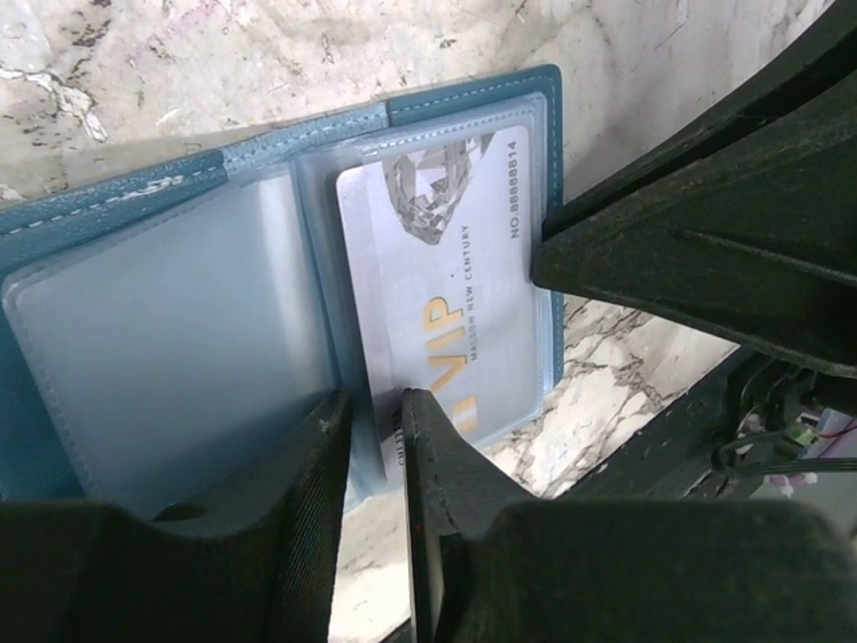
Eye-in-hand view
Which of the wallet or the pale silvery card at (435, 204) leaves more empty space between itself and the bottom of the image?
The pale silvery card.
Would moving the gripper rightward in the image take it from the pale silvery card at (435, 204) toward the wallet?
No.
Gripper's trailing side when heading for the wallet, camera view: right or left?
Right.
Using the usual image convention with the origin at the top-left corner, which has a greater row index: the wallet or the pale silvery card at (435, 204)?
The wallet.
